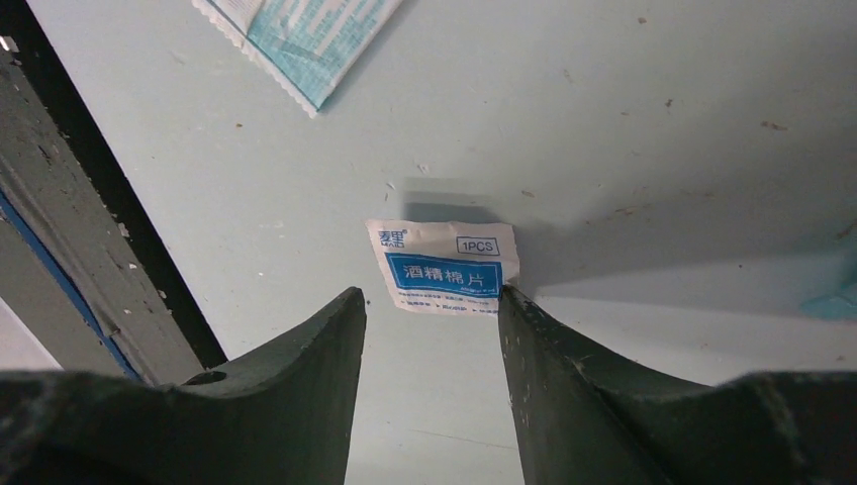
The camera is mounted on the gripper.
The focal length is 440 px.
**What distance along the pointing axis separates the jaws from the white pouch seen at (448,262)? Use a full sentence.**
The white pouch seen at (448,262) lies ahead of the gripper tips, along the gripper axis, by 0.8 cm.

